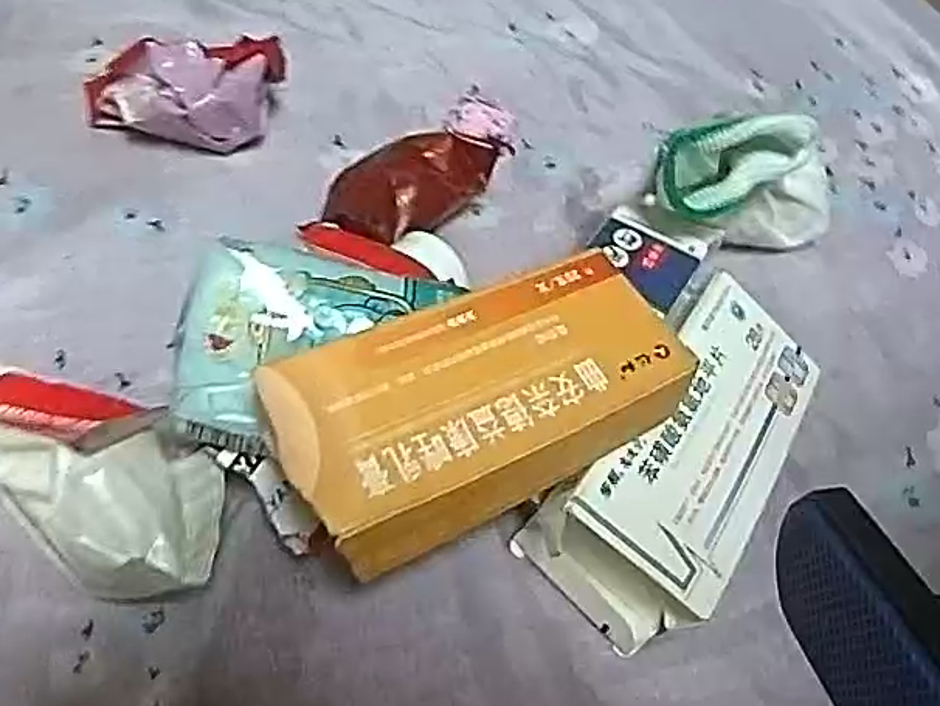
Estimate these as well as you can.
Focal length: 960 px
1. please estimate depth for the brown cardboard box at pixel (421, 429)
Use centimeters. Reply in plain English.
Roughly 21.6 cm from the viewpoint.
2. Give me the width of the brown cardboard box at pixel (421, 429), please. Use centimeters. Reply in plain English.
About 5.3 cm across.
